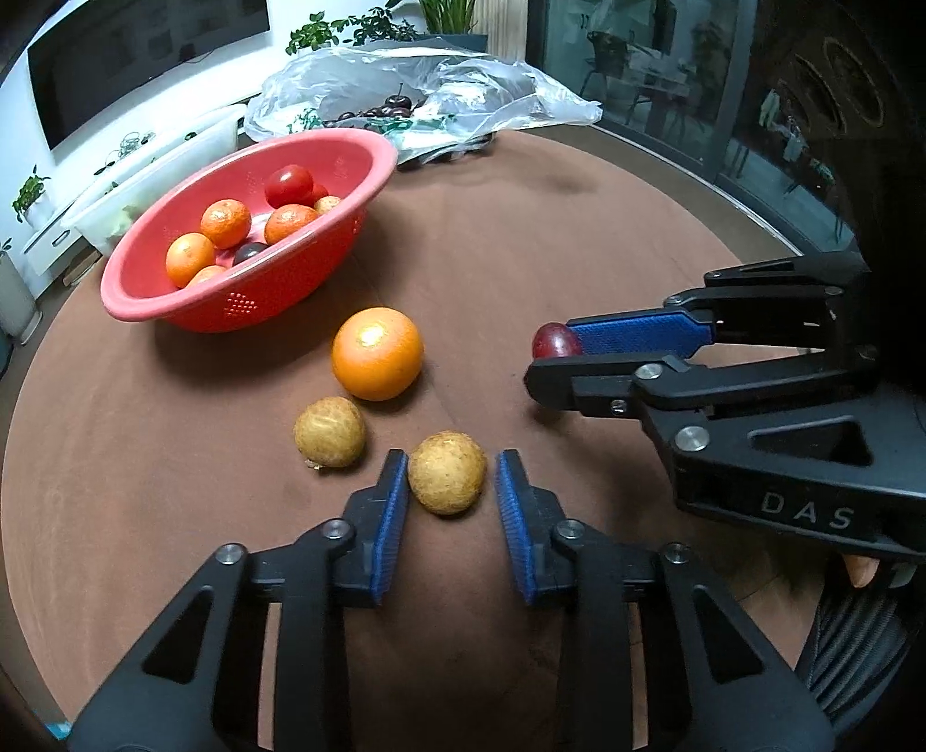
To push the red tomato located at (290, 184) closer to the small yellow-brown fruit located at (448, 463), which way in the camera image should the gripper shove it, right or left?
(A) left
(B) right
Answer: B
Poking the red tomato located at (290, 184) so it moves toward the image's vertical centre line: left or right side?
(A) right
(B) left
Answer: B
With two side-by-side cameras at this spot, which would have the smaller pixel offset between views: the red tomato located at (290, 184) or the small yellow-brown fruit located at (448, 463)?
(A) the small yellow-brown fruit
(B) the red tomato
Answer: B
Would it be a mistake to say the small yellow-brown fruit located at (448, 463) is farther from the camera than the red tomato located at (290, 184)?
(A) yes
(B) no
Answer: A
